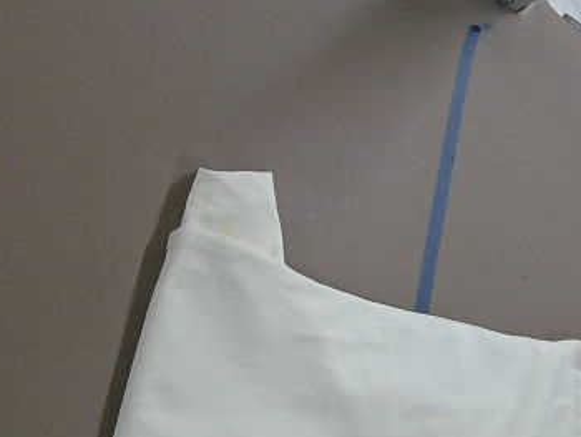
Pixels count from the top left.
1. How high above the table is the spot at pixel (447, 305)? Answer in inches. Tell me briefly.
It's 0.0 inches up.
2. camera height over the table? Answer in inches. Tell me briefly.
The camera is at 13.5 inches.
